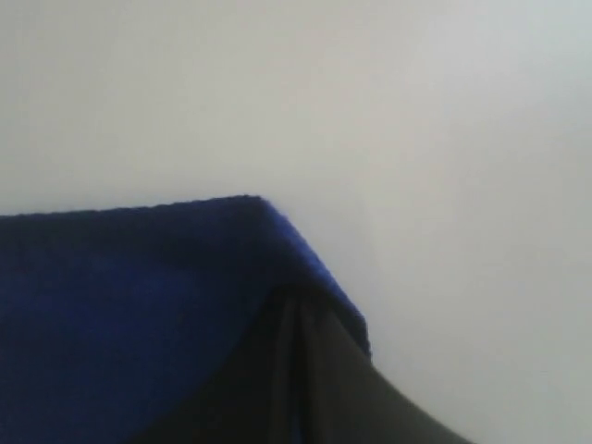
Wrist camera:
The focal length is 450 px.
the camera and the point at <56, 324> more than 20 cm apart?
No
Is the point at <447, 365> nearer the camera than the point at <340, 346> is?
No
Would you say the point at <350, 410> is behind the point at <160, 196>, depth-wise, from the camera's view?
No
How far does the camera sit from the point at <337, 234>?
12.8 cm
